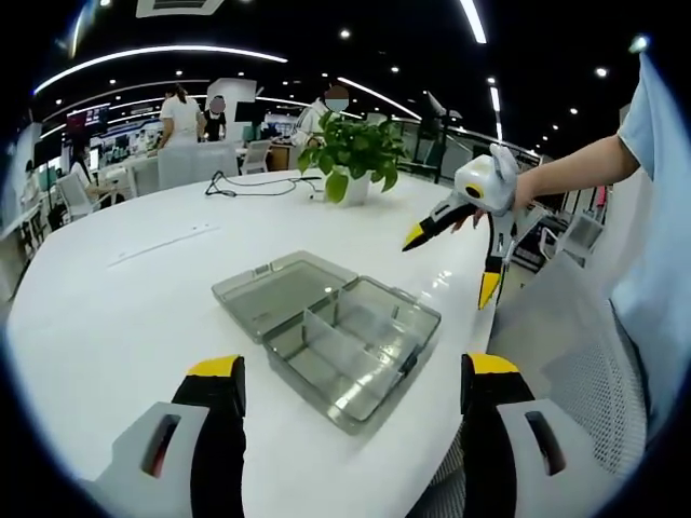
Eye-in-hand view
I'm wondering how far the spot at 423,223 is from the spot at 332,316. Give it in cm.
Approx. 18.9 centimetres
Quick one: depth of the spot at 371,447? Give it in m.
Approx. 0.142 metres
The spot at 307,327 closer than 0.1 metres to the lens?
No
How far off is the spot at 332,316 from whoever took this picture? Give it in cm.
Approx. 26.2 centimetres
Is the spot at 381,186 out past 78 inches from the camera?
No
